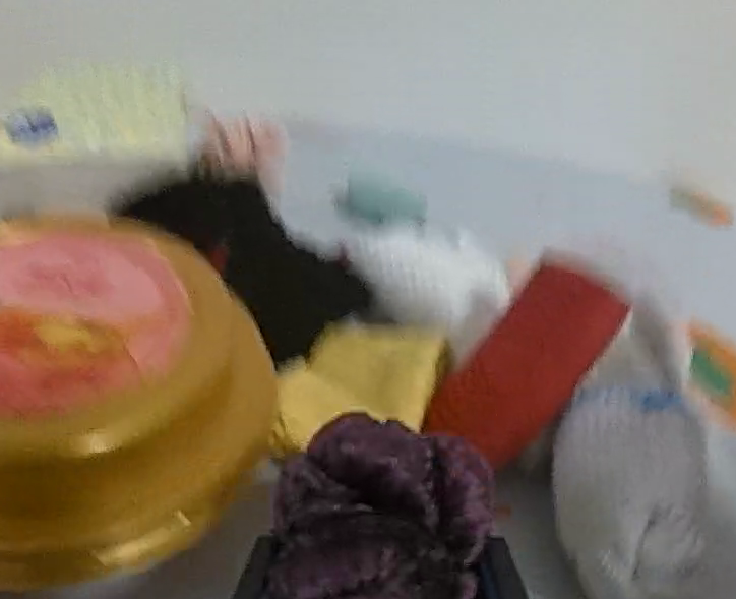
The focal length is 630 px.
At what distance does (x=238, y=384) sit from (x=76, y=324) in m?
0.041

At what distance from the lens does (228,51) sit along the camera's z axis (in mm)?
406

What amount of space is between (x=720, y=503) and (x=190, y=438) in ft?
0.653

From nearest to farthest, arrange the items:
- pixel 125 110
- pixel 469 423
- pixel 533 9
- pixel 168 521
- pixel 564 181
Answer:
1. pixel 168 521
2. pixel 469 423
3. pixel 125 110
4. pixel 533 9
5. pixel 564 181

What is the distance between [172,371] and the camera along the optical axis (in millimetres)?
129

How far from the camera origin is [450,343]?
21.7cm

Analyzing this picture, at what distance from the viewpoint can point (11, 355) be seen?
0.119 metres

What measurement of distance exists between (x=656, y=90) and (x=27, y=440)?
55.9cm

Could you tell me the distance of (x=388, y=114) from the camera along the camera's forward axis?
46.8 cm

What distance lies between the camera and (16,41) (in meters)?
0.352

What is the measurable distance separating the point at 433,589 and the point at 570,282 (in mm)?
129

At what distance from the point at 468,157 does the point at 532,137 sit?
0.075m

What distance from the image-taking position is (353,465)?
10.4cm

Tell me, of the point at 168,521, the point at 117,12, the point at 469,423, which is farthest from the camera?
the point at 117,12

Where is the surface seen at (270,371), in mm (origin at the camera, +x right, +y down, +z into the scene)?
(-24, 18, 153)

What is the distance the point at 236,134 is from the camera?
0.324 m

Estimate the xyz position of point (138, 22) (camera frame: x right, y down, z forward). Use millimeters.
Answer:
(-153, -192, 375)

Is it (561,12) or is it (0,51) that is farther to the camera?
(561,12)

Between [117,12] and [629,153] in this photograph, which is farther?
[629,153]

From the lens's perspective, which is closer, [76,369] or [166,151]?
[76,369]

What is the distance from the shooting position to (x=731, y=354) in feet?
1.036

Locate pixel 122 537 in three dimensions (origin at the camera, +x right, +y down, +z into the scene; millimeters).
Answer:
(-50, 47, 113)

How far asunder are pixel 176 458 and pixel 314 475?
0.036m
